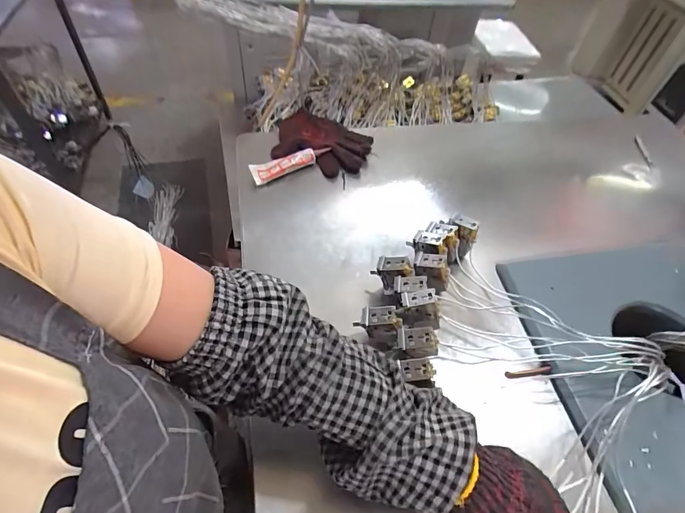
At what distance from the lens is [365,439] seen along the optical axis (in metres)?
0.31

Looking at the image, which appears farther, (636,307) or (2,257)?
(636,307)

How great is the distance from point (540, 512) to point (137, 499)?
29.2 centimetres

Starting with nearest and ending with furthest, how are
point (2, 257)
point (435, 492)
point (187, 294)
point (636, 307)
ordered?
point (2, 257)
point (187, 294)
point (435, 492)
point (636, 307)

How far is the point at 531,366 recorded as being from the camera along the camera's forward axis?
0.48 meters

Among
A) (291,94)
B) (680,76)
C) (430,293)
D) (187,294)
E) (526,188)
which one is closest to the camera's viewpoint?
(187,294)

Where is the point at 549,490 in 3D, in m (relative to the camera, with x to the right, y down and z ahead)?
(0.176, 0.199, 0.334)

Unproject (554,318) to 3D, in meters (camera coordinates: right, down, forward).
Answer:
(0.249, 0.073, 0.462)

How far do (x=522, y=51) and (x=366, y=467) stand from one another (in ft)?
6.83

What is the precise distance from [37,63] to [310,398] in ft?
6.50

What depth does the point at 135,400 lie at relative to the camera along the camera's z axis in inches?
8.68

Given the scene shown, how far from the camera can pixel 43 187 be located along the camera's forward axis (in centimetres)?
21.5

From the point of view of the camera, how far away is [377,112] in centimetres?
112.7

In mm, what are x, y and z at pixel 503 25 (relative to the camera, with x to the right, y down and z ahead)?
(721, -1034, 1762)

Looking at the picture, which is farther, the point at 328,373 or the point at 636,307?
the point at 636,307

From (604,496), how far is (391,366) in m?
0.28

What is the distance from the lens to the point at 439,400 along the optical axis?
1.139ft

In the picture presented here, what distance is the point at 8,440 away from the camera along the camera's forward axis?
162 millimetres

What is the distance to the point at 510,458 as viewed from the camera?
34.5 centimetres

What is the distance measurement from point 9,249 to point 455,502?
325 mm

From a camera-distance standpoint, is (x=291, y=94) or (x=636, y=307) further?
(x=291, y=94)

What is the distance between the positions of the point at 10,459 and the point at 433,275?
436 millimetres

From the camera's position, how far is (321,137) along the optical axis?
70.7 cm
